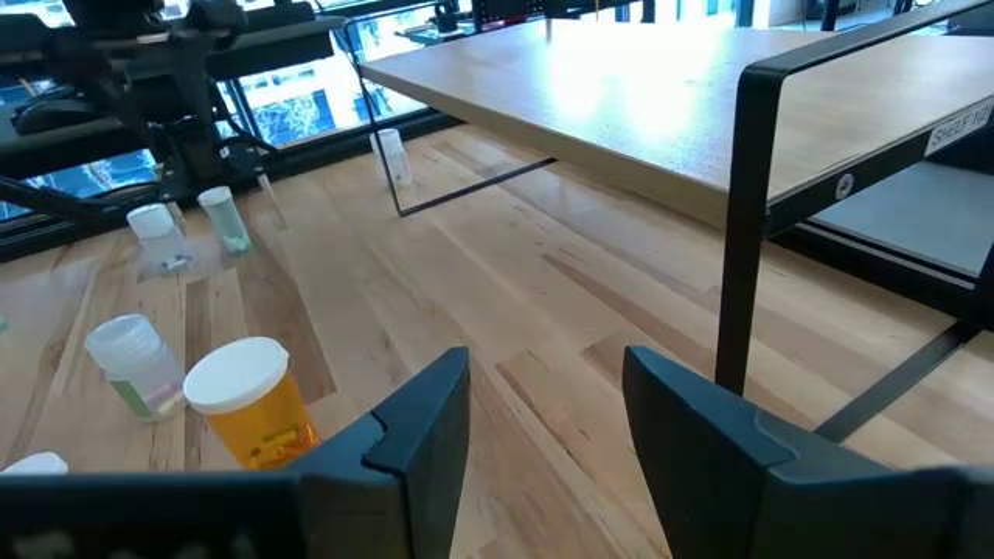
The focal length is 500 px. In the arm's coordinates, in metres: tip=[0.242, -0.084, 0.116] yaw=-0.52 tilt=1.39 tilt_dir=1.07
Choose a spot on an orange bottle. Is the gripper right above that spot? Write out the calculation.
Orange bottle: pixel (249, 399)
Going straight down, the gripper lands: below the image
Error right in the image ≈ -0.136 m
Error up in the image ≈ 0.079 m
Image right, in the arm's axes = (cos(yaw), sin(yaw)) = (cos(-0.52), sin(-0.52)) = (0.868, -0.497)
Image up, in the arm's axes = (-sin(yaw), cos(yaw)) = (0.497, 0.868)
Move = error right · image right + error up · image up = -0.136 · (0.868, -0.497) + 0.079 · (0.497, 0.868) = (-0.079, 0.136) m
New position = tip + move = (0.242, -0.084) + (-0.079, 0.136) = (0.163, 0.052) m
Distance to move = √((-0.079)² + 0.136²) = 0.157 m
Lined up (within 0.02 m)? 0.157 ≥ 0.02, so no
